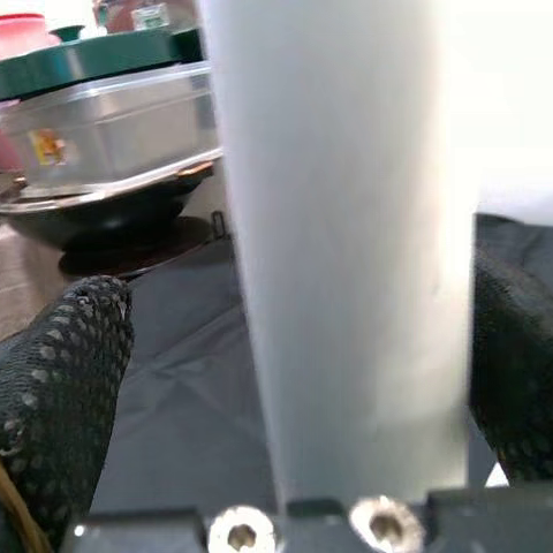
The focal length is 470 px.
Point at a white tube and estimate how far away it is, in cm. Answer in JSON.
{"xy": [353, 224], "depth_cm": 6.8}
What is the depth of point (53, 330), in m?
0.073
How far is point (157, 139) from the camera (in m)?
0.696
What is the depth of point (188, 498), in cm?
25.3
